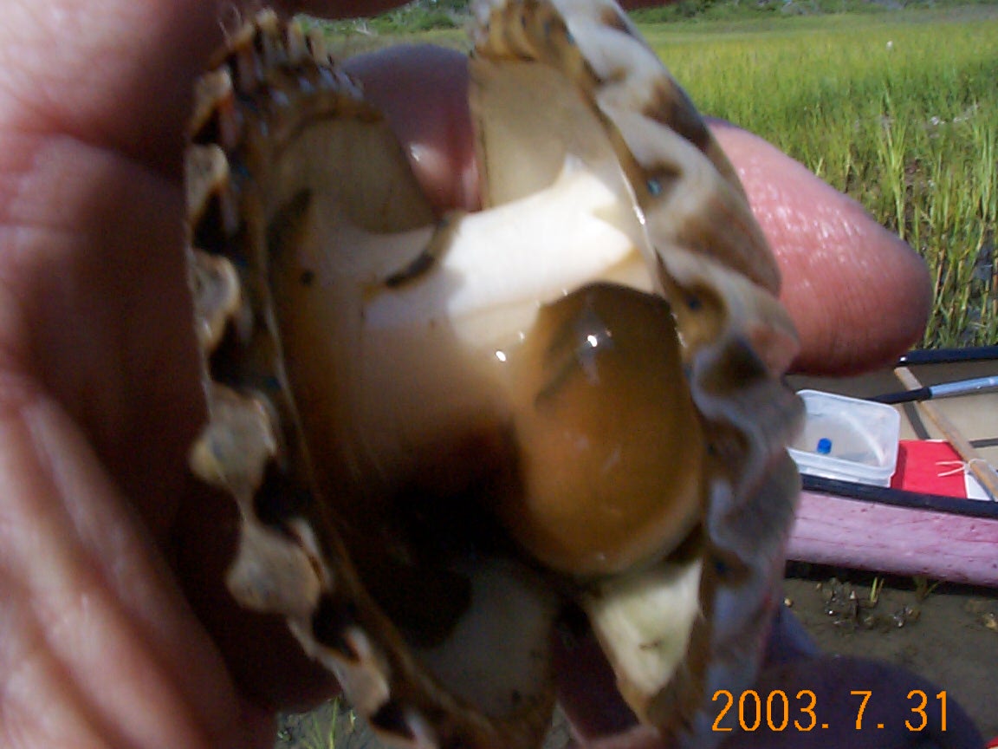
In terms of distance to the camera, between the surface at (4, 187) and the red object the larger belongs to the red object.
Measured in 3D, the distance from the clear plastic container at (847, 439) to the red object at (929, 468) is 0.28 meters.
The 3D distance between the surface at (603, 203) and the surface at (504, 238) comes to 0.15 meters.
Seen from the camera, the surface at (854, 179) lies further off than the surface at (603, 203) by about 3.16 meters.
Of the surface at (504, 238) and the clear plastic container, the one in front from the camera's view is the surface at (504, 238).
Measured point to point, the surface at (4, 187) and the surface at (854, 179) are 3.94 meters apart.
